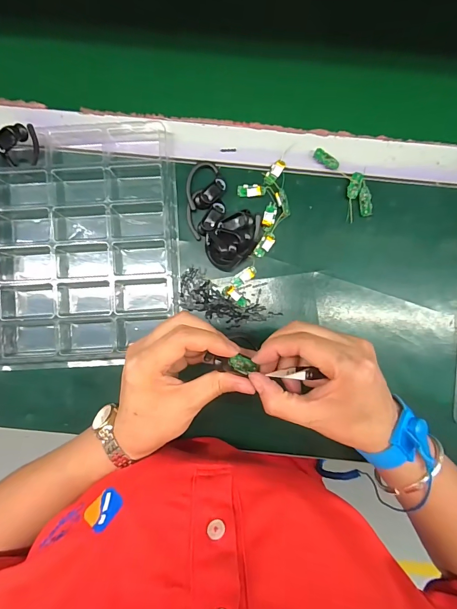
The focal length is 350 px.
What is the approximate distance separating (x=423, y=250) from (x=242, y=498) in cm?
30.6

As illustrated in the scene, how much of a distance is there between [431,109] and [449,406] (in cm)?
63.2

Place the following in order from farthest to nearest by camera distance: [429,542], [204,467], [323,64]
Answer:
[323,64]
[429,542]
[204,467]

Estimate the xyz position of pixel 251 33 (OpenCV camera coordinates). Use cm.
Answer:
(4.9, -60.2, 78.6)

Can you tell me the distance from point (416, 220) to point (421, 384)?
17.4cm

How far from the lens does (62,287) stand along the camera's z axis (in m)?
0.354

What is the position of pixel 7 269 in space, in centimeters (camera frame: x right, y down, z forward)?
(-23.5, -3.6, 36.1)

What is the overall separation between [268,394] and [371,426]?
3.05 inches

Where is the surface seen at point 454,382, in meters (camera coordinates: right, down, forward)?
(0.238, 0.083, 0.369)

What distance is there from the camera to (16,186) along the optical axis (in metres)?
0.364

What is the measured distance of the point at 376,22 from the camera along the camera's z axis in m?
0.704

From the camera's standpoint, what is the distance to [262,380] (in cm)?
25.3

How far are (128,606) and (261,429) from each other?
0.314 m

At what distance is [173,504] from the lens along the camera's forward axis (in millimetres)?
228

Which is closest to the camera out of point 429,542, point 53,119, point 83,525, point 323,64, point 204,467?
point 83,525

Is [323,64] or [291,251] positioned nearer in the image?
[291,251]

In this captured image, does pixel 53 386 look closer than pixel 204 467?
No

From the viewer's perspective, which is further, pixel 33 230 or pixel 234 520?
pixel 33 230

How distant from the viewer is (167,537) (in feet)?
0.694

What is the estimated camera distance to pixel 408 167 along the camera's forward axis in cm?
37.0

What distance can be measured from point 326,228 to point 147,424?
0.261m

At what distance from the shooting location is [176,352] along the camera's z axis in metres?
0.233

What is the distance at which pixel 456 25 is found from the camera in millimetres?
632
